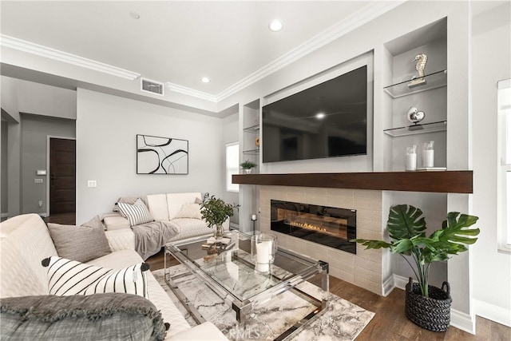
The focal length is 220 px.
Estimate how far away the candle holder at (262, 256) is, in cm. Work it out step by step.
Opposite edges: (262, 233), (265, 274)
Physical size ≈ 34.4 cm
Apparent size = √((265 − 262)² + (274 − 233)²) = 41 px
Depth = focal length × physical size ÷ apparent size = 220 × 34.4 ÷ 41 = 184.6 cm
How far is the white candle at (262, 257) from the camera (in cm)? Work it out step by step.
Opposite edges: (263, 241), (264, 273)
Physical size ≈ 26.0 cm
Apparent size = √((264 − 263)² + (273 − 241)²) = 32 px
Depth = focal length × physical size ÷ apparent size = 220 × 26.0 ÷ 32 = 178.8 cm
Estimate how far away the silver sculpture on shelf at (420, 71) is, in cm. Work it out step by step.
Opposite edges: (422, 53), (416, 86)
Physical size ≈ 30.2 cm
Apparent size = √((422 − 416)² + (86 − 53)²) = 34 px
Depth = focal length × physical size ÷ apparent size = 220 × 30.2 ÷ 34 = 195.4 cm
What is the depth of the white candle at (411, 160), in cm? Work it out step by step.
Opposite edges: (411, 153), (410, 171)
Physical size ≈ 15.7 cm
Apparent size = √((411 − 410)² + (171 − 153)²) = 18 px
Depth = focal length × physical size ÷ apparent size = 220 × 15.7 ÷ 18 = 191.9 cm
